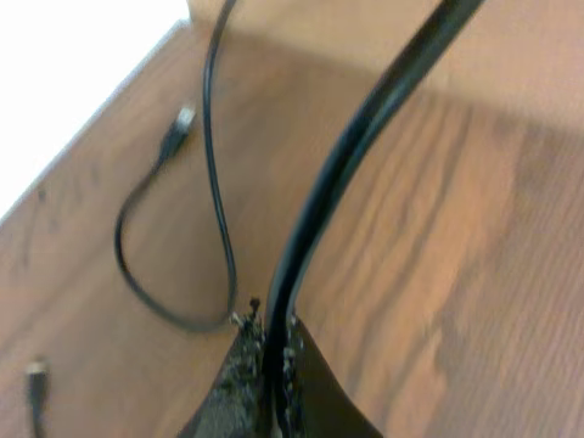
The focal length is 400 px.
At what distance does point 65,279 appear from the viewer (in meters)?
0.287

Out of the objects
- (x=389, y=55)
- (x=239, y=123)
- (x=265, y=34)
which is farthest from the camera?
(x=265, y=34)

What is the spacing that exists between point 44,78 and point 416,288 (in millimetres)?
328

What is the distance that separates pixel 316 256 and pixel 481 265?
0.320ft

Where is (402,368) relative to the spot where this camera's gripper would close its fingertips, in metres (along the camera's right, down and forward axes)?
(0.068, 0.048, 0.129)

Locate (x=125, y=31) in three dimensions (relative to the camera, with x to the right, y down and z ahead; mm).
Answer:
(-156, -176, 356)

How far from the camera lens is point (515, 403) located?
20.8cm

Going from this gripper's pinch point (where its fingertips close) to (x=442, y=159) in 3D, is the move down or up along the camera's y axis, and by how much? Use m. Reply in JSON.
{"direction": "up", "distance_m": 0.074}

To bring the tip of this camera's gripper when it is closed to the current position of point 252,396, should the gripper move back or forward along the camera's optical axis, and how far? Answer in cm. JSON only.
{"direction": "back", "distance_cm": 2.9}

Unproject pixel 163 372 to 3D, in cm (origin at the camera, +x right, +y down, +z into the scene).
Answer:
(-8.2, 9.8, 24.5)

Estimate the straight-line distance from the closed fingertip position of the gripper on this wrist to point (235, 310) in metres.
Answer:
0.164

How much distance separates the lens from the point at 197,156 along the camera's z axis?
1.036ft

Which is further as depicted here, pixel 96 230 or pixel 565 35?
pixel 96 230

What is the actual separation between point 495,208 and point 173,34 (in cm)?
33.4

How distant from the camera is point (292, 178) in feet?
0.953

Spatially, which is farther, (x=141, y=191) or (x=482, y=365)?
(x=141, y=191)

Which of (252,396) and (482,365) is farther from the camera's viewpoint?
(482,365)

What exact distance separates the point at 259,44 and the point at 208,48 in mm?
52

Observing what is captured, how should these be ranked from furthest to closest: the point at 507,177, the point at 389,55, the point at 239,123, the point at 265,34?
the point at 265,34 > the point at 239,123 > the point at 389,55 > the point at 507,177

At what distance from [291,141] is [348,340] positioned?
152 mm

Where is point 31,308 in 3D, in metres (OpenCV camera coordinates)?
(-0.196, 0.067, 0.281)

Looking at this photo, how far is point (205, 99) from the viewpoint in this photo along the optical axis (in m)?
0.341

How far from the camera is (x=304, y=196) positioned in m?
0.282

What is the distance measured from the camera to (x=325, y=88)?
1.054 feet

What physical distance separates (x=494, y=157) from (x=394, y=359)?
0.147 metres

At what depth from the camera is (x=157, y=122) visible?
0.340 meters

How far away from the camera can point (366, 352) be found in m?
0.231
